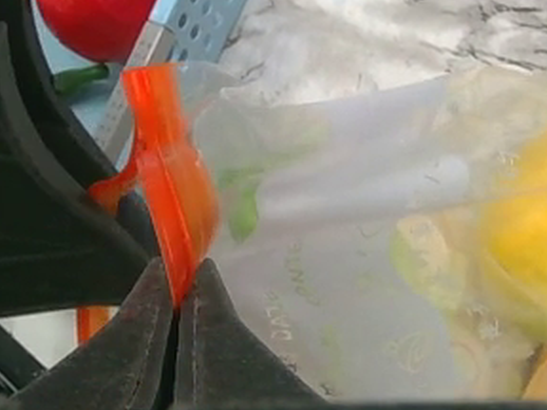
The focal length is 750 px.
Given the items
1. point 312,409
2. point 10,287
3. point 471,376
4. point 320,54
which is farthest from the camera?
point 320,54

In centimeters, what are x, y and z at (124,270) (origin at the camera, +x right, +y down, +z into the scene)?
(-4.8, 2.1, 23.9)

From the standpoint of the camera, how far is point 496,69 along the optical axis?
36.8cm

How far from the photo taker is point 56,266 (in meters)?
0.228

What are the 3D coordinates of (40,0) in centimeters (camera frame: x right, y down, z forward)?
(-12.8, -11.2, 39.7)

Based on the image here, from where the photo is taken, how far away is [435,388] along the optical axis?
30.9 cm

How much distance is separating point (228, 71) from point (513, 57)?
151mm

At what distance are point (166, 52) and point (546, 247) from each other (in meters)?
0.193

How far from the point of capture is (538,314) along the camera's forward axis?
29.1cm

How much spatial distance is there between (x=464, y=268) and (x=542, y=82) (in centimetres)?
10.3

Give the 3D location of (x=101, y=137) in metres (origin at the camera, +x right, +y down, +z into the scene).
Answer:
(-0.082, -0.032, 0.349)

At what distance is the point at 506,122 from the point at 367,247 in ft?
0.292

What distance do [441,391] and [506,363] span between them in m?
0.028

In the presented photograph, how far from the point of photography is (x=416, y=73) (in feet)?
1.264

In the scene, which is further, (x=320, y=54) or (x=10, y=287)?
(x=320, y=54)

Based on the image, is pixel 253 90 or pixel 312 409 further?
pixel 253 90

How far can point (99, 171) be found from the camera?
263 mm

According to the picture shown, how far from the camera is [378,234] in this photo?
1.066 feet

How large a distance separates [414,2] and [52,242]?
25.0 cm

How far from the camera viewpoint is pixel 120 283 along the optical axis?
0.242 meters

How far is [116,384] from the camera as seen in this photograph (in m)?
0.086

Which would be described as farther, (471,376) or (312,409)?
(471,376)

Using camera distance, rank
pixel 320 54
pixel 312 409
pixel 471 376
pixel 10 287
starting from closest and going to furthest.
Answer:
pixel 312 409 → pixel 10 287 → pixel 471 376 → pixel 320 54
